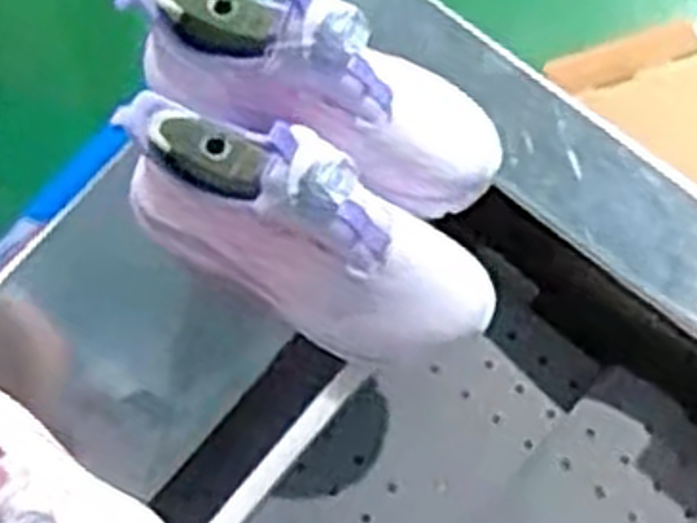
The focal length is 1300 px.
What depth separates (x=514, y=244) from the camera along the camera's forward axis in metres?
0.813

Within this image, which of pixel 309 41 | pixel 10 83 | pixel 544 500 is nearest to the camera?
pixel 309 41

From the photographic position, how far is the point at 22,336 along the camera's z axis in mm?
1073

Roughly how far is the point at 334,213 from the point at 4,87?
1.140m

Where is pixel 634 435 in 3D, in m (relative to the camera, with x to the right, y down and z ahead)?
(0.175, 0.107, 0.798)

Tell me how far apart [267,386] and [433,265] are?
125mm

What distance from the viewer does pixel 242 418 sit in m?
0.772

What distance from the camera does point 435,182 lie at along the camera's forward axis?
2.504 ft

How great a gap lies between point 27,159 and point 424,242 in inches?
42.03

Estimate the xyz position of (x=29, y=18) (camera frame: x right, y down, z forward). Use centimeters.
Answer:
(-42.4, -32.3, 172.7)

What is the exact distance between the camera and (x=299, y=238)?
0.714m

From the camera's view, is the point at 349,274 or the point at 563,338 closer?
the point at 349,274

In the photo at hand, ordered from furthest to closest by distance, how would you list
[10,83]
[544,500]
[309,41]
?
[10,83], [544,500], [309,41]

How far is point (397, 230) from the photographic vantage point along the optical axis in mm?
740

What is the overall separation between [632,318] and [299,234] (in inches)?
9.03

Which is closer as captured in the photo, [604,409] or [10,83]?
[604,409]

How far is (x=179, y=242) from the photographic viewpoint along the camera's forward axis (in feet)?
2.465

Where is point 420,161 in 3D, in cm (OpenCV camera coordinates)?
(4.2, -5.8, 75.6)

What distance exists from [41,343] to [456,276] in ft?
1.544

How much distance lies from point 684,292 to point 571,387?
10.2cm

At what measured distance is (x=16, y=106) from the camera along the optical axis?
170.9cm

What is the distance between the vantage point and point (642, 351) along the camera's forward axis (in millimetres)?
810

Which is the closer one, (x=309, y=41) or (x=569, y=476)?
(x=309, y=41)
